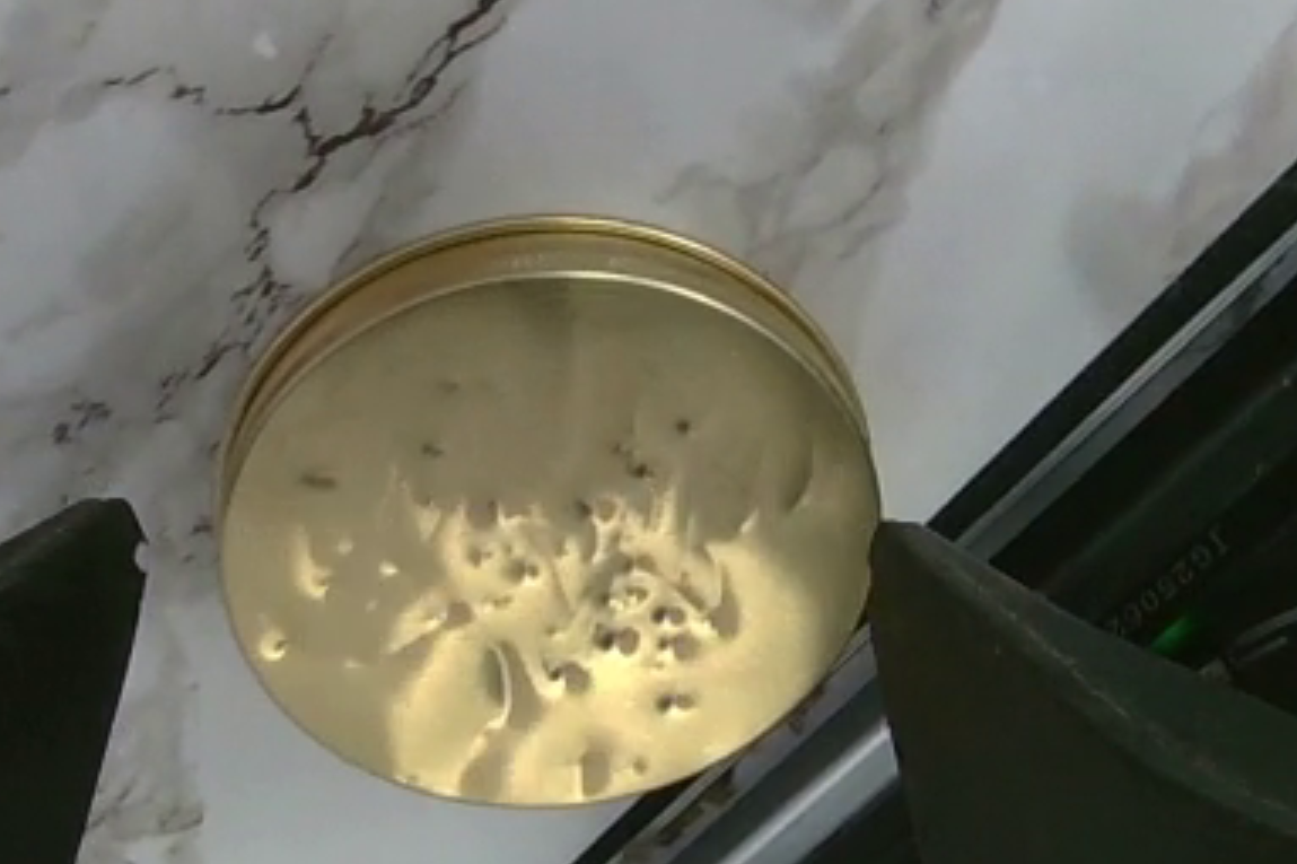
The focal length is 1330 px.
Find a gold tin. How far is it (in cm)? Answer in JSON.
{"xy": [553, 503], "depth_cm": 15.9}
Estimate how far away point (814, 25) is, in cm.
14.5
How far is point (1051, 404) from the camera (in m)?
0.173
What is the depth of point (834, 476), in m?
0.160
